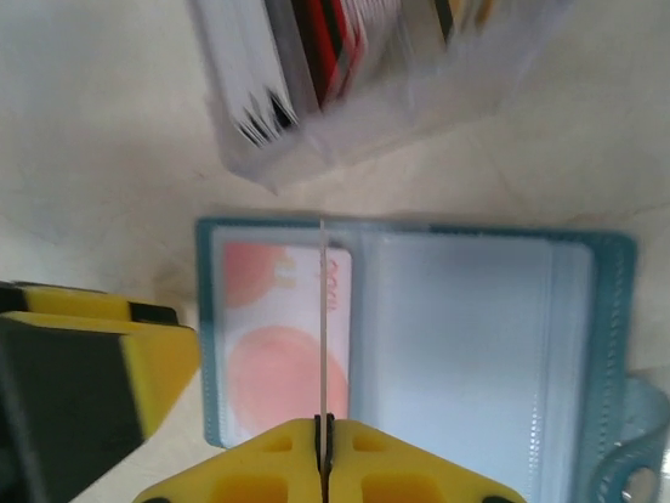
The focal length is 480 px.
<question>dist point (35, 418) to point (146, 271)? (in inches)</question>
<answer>4.3 inches</answer>
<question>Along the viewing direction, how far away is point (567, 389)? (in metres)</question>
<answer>0.150 metres</answer>
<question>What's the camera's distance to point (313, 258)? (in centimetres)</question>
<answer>17.8 centimetres</answer>
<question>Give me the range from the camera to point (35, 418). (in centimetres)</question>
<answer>13.1 centimetres</answer>
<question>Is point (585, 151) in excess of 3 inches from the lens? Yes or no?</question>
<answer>yes</answer>
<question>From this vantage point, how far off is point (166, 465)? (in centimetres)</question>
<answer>24.5 centimetres</answer>
